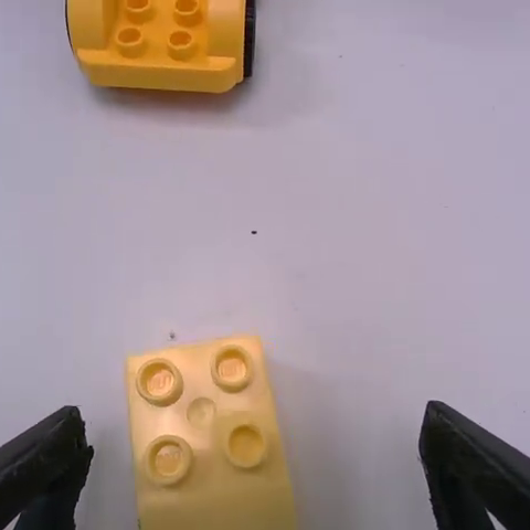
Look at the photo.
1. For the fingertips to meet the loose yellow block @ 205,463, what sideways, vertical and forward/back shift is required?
left: 0.010 m, then down: 0.001 m, then back: 0.008 m
